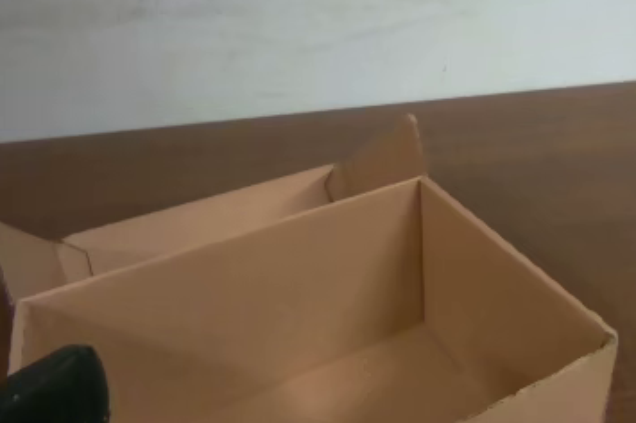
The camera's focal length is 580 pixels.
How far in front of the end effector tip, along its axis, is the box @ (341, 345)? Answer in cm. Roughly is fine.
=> 18 centimeters.
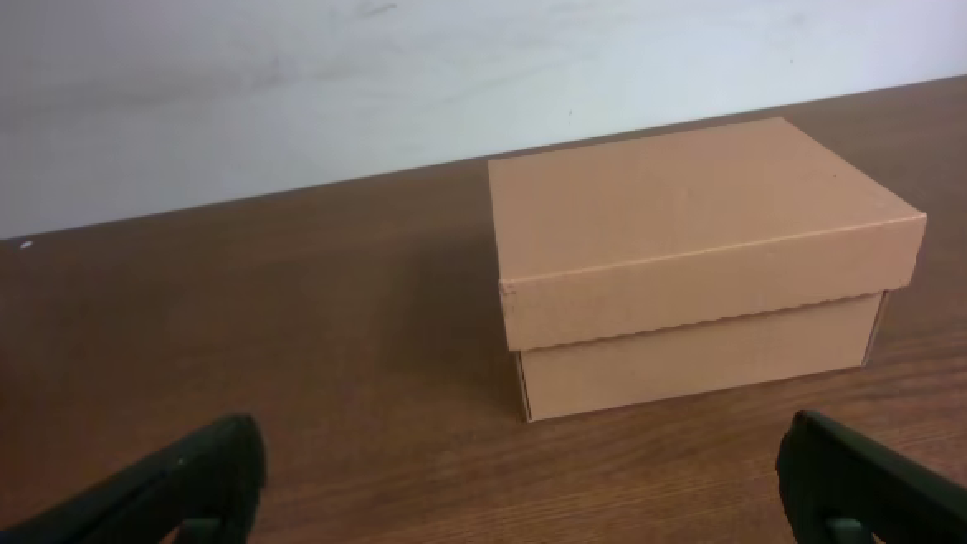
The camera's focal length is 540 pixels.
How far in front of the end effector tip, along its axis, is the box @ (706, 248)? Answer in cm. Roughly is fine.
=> 15 centimeters.
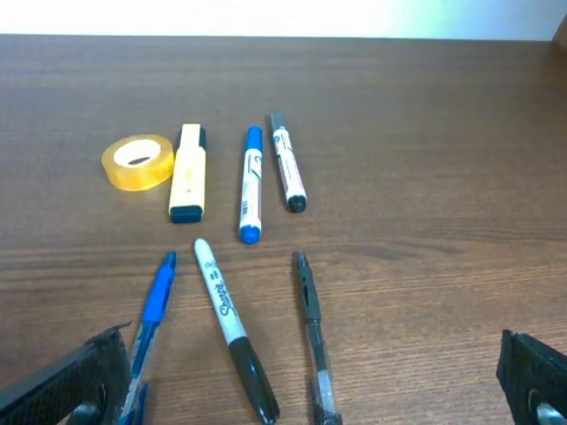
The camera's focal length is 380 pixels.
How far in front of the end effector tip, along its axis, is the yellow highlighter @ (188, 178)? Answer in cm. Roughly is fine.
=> 22 centimeters.
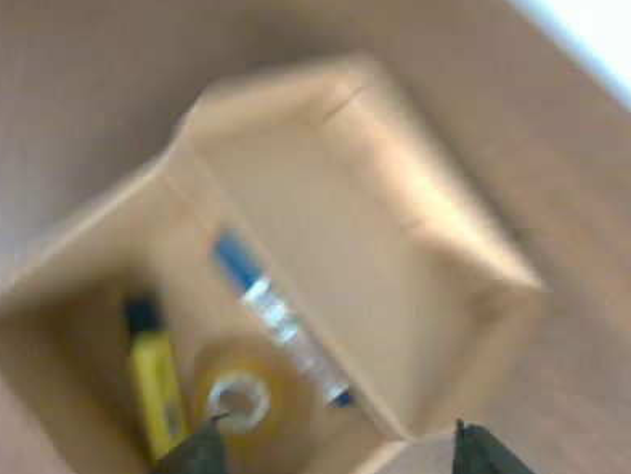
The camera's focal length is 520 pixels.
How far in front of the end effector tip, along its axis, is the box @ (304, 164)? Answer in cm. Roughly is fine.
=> 25 centimeters.
